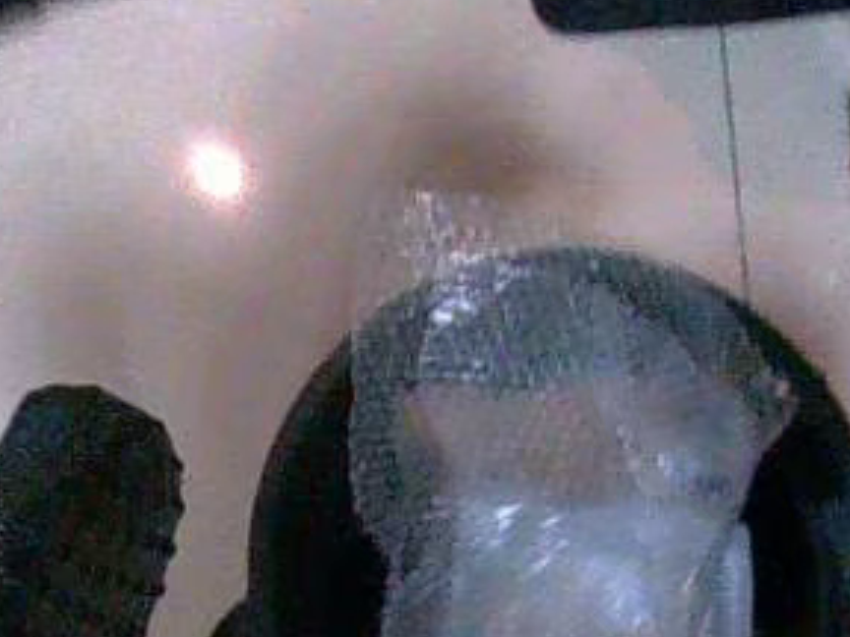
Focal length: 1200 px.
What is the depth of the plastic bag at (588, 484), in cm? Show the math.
Actual size ≈ 17.1 cm
Edges: (352, 458), (742, 501)
Size in the image = √((742 − 352)² + (501 − 458)²) = 392 px
Distance = focal length × actual size ÷ size in the image = 1200 × 17.1 ÷ 392 = 52.3 cm
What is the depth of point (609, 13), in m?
0.74
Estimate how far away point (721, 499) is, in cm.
52.4
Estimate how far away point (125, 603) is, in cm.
8.8
